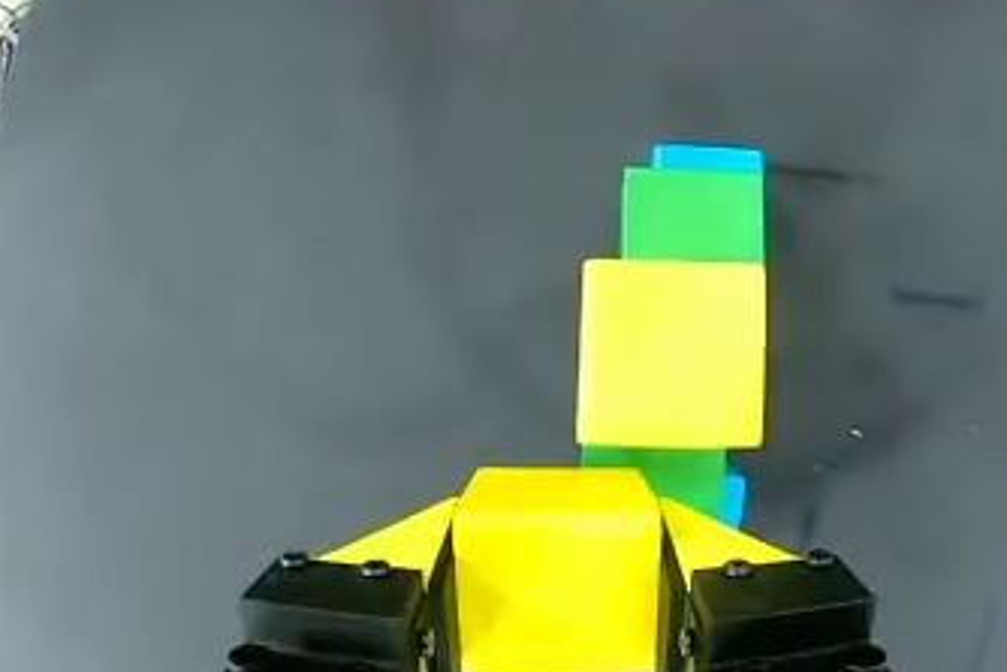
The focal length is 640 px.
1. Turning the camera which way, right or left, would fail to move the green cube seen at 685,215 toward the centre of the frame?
Left.
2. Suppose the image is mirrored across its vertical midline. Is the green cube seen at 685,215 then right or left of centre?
Left.
